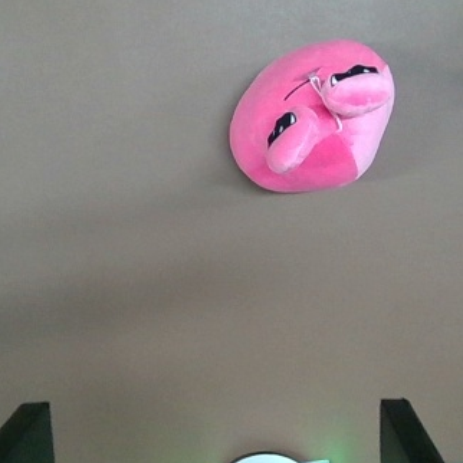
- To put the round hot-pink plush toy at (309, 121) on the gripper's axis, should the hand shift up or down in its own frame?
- Shift up.
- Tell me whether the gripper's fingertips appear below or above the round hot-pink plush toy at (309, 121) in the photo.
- In the photo, the gripper's fingertips are below the round hot-pink plush toy at (309, 121).
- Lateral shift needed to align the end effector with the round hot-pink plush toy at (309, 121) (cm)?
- Roughly 6.4 centimetres right.
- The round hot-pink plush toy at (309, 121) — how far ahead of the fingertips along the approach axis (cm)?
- About 34.2 centimetres along the axis.
